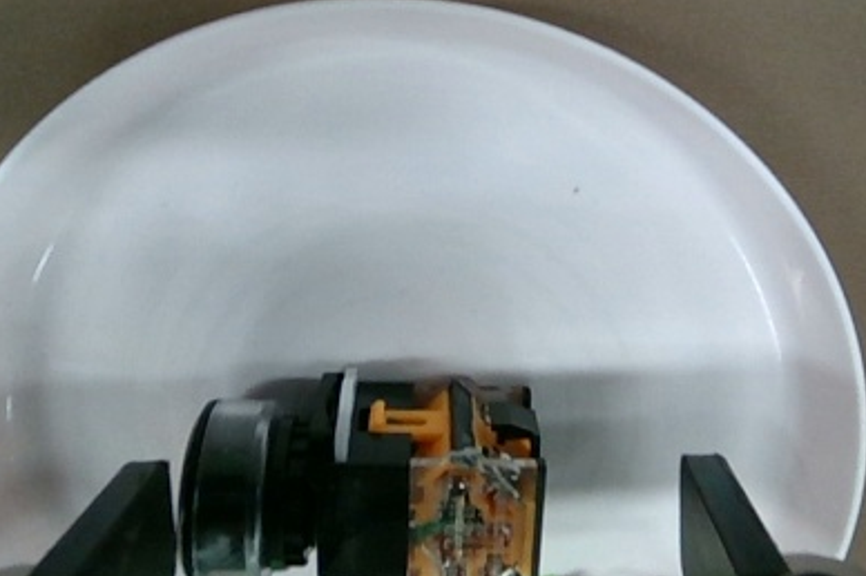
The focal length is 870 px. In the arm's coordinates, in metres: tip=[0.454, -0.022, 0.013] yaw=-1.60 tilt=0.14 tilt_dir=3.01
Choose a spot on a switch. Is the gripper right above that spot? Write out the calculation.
Switch: at (362, 487)
Where the gripper would land: (425, 474)
Offset right in the picture ~ -0.010 m
Offset up in the picture ~ 0.005 m
Picture right, in the arm's axes = (cos(yaw), sin(yaw)) = (cos(-1.60), sin(-1.60)) = (-0.029, -1.000)
Picture up, in the arm's axes = (-sin(yaw), cos(yaw)) = (1.000, -0.029)
Move = offset right * picture right + offset up * picture up = -0.010 * (-0.029, -1.000) + 0.005 * (1.000, -0.029) = (0.005, 0.010) m
Target = tip + move = (0.454, -0.022) + (0.005, 0.010) = (0.459, -0.012) m
Distance to move = sqrt(0.005**2 + 0.010**2) = 0.011 m
Lined up (within 0.02 m)? 0.011 < 0.02, so yes
